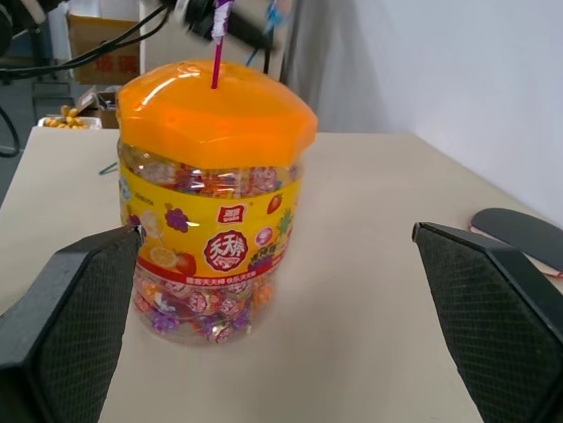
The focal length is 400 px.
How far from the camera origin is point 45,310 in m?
0.059

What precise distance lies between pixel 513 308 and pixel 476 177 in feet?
2.404

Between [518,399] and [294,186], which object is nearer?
[518,399]

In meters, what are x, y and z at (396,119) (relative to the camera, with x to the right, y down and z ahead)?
(0.261, -0.210, 0.918)

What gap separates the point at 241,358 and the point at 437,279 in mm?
237

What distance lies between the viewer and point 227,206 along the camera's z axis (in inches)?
9.06

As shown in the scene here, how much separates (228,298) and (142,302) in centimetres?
6.6

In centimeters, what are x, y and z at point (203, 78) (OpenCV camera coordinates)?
(-4.9, -8.4, 24.8)

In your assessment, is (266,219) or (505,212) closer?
(266,219)

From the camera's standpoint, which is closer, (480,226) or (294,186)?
(294,186)

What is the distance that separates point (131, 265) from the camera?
3.71 inches

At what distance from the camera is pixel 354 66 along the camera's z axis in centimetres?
105.9

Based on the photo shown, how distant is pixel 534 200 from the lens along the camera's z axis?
636mm

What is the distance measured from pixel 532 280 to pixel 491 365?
0.017 metres

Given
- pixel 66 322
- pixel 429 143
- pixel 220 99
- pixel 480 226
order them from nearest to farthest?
pixel 66 322
pixel 220 99
pixel 480 226
pixel 429 143

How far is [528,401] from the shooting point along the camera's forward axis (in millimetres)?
64

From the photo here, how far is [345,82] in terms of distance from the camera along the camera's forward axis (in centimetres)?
111.2

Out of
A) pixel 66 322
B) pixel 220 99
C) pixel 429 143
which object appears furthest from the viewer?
pixel 429 143

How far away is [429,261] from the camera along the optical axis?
0.325 feet

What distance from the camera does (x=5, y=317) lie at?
59 mm

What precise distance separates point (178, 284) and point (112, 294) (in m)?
0.187

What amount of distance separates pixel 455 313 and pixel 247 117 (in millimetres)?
166

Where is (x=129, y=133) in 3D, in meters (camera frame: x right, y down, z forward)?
(-0.087, -0.044, 0.223)
